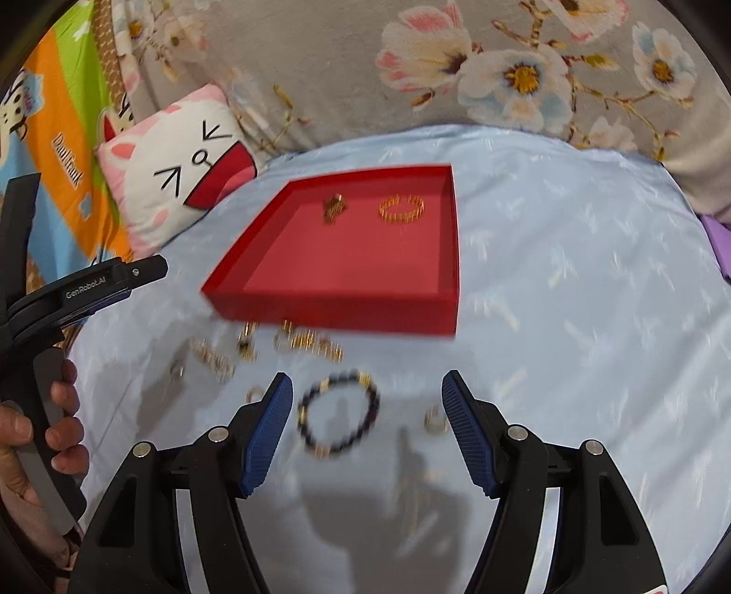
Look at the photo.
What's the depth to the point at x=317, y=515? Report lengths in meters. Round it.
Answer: 0.15 m
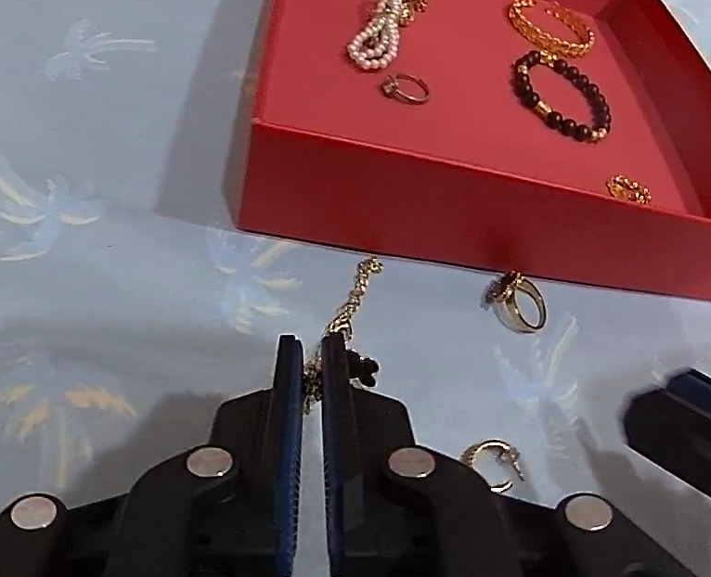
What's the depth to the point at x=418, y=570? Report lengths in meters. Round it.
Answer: 0.07 m
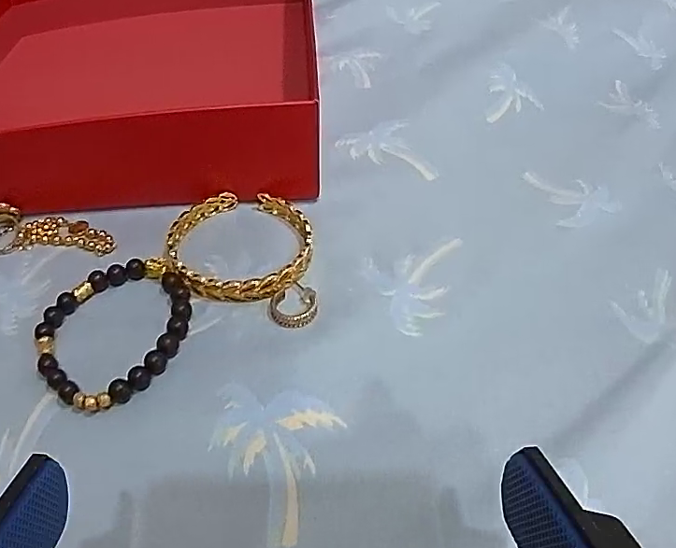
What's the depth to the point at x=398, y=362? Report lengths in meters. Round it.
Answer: 0.20 m
